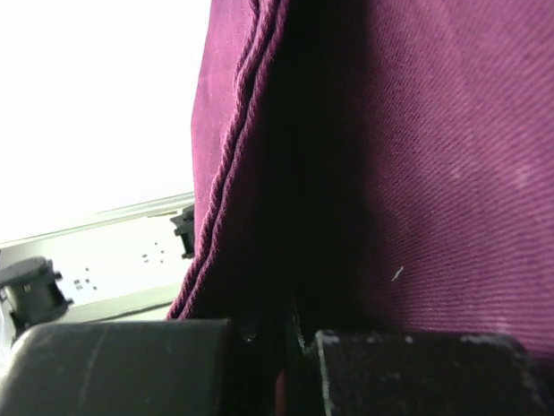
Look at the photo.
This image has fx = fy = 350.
Q: How far is the spot at pixel (56, 320) from where the picture was taken? Answer in a sentence.
A: The spot at pixel (56, 320) is at a depth of 53 centimetres.
Q: Find the distance between the spot at pixel (21, 169) and the spot at pixel (32, 150). Answer in a sentence.
A: The Euclidean distance from the spot at pixel (21, 169) to the spot at pixel (32, 150) measures 6 centimetres.
Q: What is the direct line distance between the spot at pixel (56, 320) and the spot at pixel (44, 121)? Answer in a sentence.
A: The straight-line distance between the spot at pixel (56, 320) and the spot at pixel (44, 121) is 43 centimetres.
Q: What's the camera depth reading for the spot at pixel (21, 169)? Answer in a sentence.
A: Measured from the camera, the spot at pixel (21, 169) is 79 centimetres away.
Q: Out of the spot at pixel (32, 150) and the spot at pixel (181, 17), which is closer in? Answer in a sentence.
A: For the spot at pixel (32, 150) versus the spot at pixel (181, 17), closer to the camera is the spot at pixel (181, 17).
Q: dist the spot at pixel (125, 117) to the spot at pixel (181, 17)? Answer in a sentence.
A: The actual distance between the spot at pixel (125, 117) and the spot at pixel (181, 17) is close to 26 centimetres.
Q: Could you estimate how far the spot at pixel (44, 121) is from the camera? Answer in a sentence.
A: The estimated depth of the spot at pixel (44, 121) from the camera is 73 centimetres.
